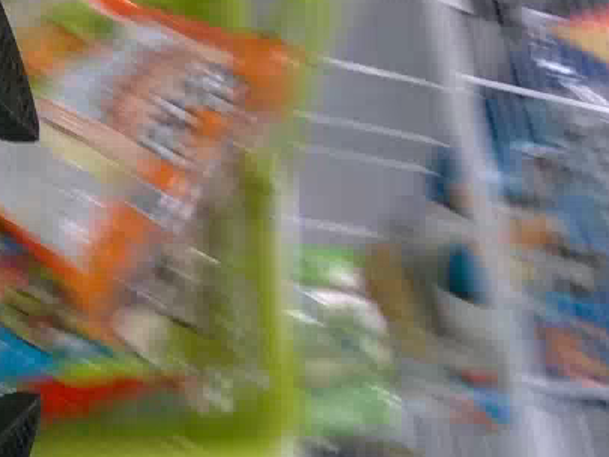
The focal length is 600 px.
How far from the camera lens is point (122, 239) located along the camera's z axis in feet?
0.982

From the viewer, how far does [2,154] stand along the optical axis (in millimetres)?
299

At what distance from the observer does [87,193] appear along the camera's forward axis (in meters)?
0.300

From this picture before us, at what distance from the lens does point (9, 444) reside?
145 mm
